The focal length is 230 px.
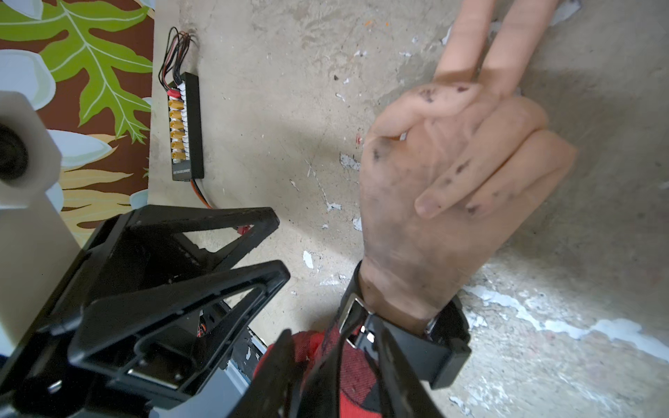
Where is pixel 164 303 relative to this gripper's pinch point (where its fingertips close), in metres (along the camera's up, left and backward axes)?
(0.013, 0.072, -0.004)

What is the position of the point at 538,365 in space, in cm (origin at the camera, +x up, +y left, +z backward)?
(-8.4, -11.8, -13.4)

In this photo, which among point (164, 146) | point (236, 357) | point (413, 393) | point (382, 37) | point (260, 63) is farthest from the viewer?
point (164, 146)

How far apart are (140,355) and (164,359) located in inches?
0.75

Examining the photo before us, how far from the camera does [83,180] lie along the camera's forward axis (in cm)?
45.5

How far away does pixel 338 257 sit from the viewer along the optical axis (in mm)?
213

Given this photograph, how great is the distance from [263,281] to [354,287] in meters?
0.052

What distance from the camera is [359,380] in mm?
128

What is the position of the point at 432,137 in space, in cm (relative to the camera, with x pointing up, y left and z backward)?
(3.3, -4.9, -11.6)

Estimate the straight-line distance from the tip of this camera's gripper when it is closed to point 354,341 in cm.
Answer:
4.1

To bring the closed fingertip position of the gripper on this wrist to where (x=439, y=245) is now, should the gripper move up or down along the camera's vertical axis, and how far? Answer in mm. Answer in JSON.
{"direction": "up", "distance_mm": 34}

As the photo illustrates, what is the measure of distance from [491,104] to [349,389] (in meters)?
0.150

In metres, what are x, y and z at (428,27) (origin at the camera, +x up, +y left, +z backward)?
(0.113, -0.064, -0.157)

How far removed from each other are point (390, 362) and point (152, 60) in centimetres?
64.6

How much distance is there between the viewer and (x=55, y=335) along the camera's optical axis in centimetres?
9.5

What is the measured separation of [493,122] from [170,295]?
0.153m

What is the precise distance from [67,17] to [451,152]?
0.619 m

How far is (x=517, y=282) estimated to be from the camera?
13.8 centimetres

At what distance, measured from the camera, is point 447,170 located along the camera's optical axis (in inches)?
4.07

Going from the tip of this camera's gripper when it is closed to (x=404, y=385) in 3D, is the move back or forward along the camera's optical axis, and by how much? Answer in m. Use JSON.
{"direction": "back", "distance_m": 0.030}

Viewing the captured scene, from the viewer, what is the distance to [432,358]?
0.117 metres

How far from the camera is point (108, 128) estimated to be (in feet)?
1.503

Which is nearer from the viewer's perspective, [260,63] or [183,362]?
[183,362]

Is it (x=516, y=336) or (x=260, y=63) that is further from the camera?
(x=260, y=63)

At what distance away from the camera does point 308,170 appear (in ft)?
0.750

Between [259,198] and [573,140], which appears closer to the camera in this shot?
[573,140]

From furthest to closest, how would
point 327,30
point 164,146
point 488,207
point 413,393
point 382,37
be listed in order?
1. point 164,146
2. point 327,30
3. point 382,37
4. point 488,207
5. point 413,393
